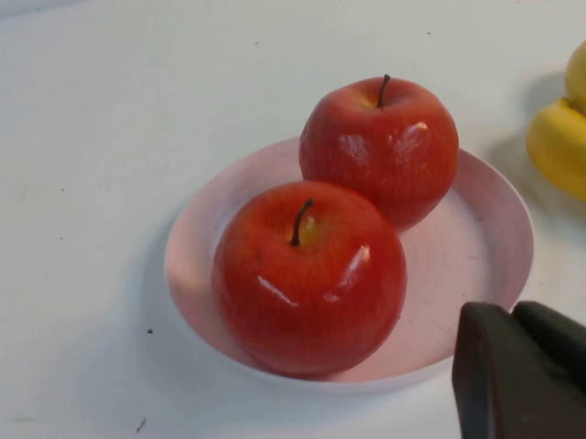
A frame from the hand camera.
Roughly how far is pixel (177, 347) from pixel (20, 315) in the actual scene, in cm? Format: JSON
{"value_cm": 9.5}

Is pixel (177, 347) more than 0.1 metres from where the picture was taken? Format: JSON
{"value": true}

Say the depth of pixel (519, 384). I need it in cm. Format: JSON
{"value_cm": 7.9}

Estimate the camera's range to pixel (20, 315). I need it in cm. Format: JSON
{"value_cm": 30.2}

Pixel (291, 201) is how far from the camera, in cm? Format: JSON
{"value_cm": 22.9}

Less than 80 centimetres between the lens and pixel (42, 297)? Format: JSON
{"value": true}

